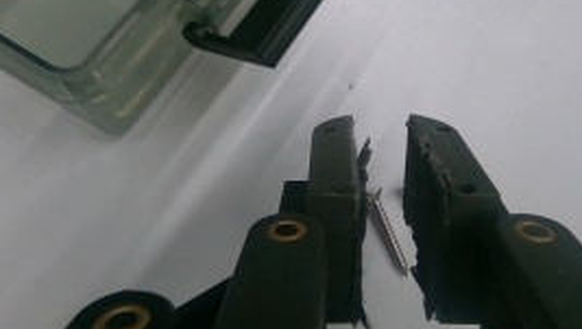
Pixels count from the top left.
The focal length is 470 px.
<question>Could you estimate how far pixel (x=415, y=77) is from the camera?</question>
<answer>143 mm or so.</answer>
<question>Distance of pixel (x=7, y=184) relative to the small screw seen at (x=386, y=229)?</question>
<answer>I'd say 96 mm.</answer>
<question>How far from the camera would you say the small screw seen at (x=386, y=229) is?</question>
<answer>Estimated at 130 mm.</answer>
